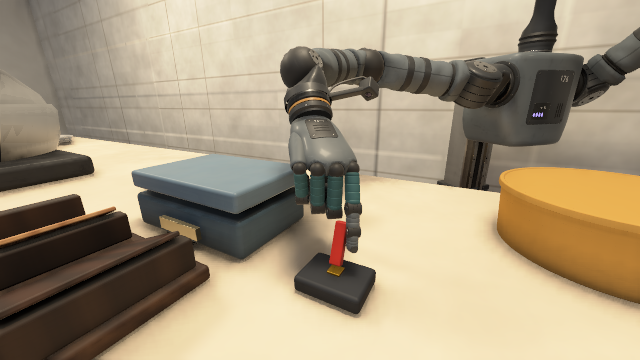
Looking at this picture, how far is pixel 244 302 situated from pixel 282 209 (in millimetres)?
158

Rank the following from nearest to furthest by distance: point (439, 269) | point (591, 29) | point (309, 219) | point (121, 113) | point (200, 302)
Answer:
point (200, 302) < point (439, 269) < point (309, 219) < point (591, 29) < point (121, 113)

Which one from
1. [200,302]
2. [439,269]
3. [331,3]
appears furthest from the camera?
[331,3]

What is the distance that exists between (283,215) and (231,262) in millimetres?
106

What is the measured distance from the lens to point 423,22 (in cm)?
101.5

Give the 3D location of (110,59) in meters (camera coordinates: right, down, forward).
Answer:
(-1.817, -1.045, 2.191)

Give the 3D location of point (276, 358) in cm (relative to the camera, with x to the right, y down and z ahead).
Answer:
(-3.7, 15.2, 21.4)

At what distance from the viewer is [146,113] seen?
7.017ft

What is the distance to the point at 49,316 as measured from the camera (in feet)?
0.629

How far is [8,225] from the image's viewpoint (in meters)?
0.365

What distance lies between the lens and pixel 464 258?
34.8cm

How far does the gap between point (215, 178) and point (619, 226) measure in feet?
1.568

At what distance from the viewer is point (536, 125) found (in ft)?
2.054

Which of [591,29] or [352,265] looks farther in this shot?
[591,29]

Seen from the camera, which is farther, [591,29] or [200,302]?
[591,29]

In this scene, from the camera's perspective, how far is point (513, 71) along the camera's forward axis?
58.3 centimetres

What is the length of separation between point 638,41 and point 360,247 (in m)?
0.822

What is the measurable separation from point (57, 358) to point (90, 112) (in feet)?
11.108

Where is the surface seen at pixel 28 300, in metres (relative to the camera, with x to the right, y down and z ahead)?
(-0.213, 0.088, 0.184)

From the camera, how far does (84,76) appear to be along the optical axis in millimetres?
2496

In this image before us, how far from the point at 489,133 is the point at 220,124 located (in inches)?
62.14

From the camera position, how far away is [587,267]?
28.6cm

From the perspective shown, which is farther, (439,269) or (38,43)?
(38,43)
